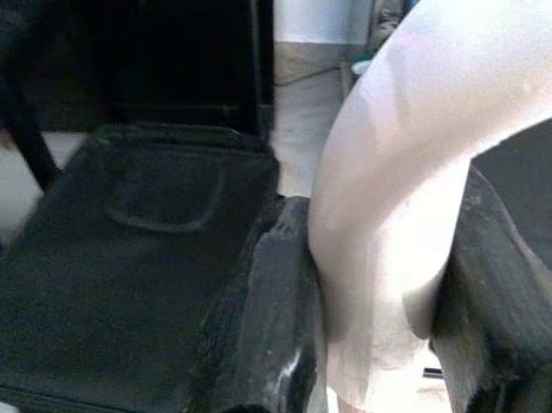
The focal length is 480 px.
1. Give me the range from the camera to the spot at pixel column 88, row 164.
A) 1.592 m
B) 3.116 m
C) 0.814 m
C
2. What's nearer the camera in this picture, the spot at pixel column 67, row 401 or the spot at pixel column 368, row 406?
A) the spot at pixel column 67, row 401
B) the spot at pixel column 368, row 406
B
3. Can you tell me whether the spot at pixel column 186, row 153 or the spot at pixel column 358, row 97 is closer to the camera?
A) the spot at pixel column 186, row 153
B) the spot at pixel column 358, row 97
B
4. Distance from camera to the spot at pixel column 109, row 177: does it exceed 0.53 m?
A) Yes
B) No
A
5. what's the real distance the spot at pixel column 358, row 97 to the spot at pixel column 368, row 406
A) 0.030 m
B) 0.312 m
C) 0.143 m
D) 0.066 m
D
6. Range to the spot at pixel column 140, row 351?
A) 0.568 m
B) 1.239 m
A
7. Please estimate how far the spot at pixel column 186, row 153 lies from the spot at pixel column 88, row 164.
A) 0.166 m
B) 0.022 m
C) 0.043 m
D) 0.085 m
A
